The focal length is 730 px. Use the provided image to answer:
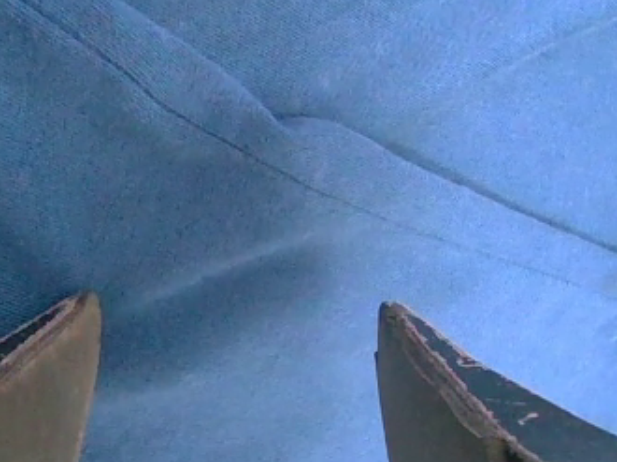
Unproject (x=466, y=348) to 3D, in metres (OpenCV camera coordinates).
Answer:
(0.049, 0.037, 0.231)

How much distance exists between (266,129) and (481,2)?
0.071 m

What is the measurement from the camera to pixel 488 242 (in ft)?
0.727

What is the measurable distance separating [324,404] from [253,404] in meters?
0.025

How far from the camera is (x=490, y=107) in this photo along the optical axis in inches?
8.05

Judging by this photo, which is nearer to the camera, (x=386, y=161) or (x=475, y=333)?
(x=386, y=161)

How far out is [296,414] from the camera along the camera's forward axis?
0.646ft

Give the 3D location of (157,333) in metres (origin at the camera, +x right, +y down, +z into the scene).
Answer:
(-0.033, 0.023, 0.160)

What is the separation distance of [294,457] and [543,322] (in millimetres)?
99

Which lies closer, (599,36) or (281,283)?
(281,283)

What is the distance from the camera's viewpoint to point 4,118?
12.7 centimetres

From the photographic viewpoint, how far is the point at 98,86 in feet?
0.444

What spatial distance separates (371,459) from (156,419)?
8.2 cm

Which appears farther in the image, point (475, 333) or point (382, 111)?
point (475, 333)

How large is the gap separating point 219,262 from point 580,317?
149 mm

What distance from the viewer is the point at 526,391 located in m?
0.100

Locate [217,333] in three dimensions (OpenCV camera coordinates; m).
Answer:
(-0.021, 0.024, 0.169)

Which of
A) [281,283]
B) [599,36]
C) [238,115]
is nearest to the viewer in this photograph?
[238,115]

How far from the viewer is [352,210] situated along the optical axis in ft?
0.611

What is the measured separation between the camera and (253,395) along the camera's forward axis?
7.24 inches

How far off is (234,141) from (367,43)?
0.042 metres

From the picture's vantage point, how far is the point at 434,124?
19.4cm

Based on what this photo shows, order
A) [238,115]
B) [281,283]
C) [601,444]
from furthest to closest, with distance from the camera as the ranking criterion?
[281,283] → [238,115] → [601,444]
